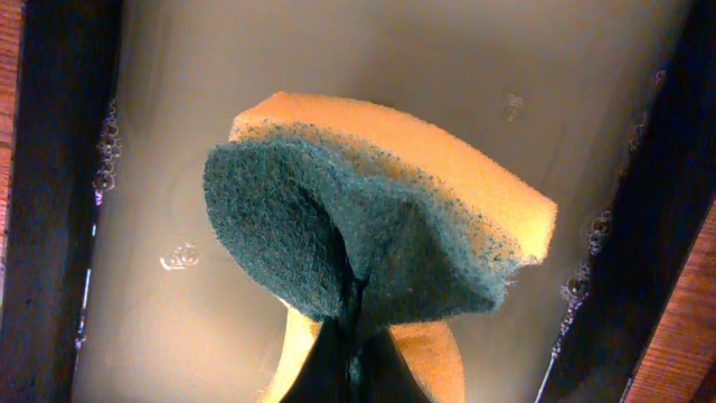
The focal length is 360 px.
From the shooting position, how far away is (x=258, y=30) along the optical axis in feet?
0.409

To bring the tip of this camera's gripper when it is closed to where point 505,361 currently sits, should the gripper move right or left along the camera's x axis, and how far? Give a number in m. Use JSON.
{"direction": "right", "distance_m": 0.059}

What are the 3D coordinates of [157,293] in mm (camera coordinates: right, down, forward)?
(-78, 35, 140)

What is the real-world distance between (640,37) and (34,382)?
0.240 metres

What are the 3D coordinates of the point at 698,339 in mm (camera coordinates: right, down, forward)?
(141, 56, 149)

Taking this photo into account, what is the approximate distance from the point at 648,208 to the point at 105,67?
181 millimetres

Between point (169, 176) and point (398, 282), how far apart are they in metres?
0.097

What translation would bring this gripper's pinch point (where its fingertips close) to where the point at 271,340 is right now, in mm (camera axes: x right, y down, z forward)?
(-34, 21, 50)

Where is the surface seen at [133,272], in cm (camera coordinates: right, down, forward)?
(-8.6, 2.7, 13.8)

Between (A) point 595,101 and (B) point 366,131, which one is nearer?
(B) point 366,131

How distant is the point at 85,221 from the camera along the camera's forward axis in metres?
0.127

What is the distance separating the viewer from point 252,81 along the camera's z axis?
12.8cm

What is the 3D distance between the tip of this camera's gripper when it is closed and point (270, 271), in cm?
2.7

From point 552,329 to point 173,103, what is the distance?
0.164 metres

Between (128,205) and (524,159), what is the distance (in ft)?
0.481

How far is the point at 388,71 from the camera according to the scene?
0.417ft

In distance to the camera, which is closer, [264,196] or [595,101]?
[264,196]

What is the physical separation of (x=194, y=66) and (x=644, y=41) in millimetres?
157

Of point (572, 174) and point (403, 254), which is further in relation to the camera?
point (572, 174)

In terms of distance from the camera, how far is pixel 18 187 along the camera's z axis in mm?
99

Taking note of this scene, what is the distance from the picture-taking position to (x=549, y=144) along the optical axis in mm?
131

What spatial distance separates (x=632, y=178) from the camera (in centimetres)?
12.2

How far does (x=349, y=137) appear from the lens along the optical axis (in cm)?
8.8

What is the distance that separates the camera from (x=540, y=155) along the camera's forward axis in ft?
0.431

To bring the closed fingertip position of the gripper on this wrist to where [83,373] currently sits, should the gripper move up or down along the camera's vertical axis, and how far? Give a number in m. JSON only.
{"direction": "down", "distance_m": 0.035}
